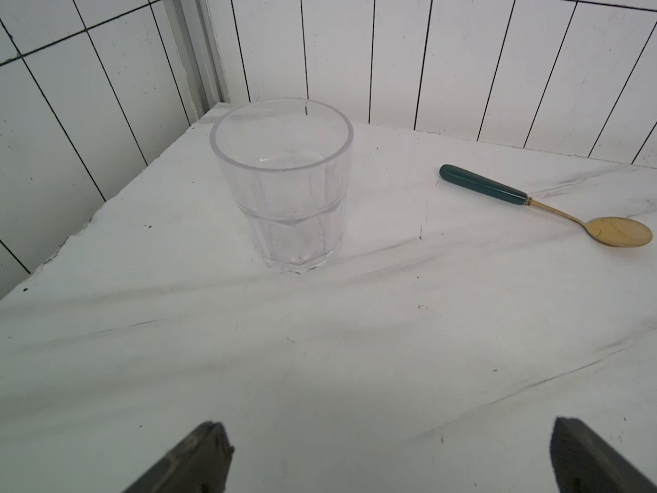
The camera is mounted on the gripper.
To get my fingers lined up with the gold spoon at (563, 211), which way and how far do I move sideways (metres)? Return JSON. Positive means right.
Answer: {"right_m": 0.171}
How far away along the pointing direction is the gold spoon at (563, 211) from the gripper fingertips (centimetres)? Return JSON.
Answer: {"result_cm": 23.4}
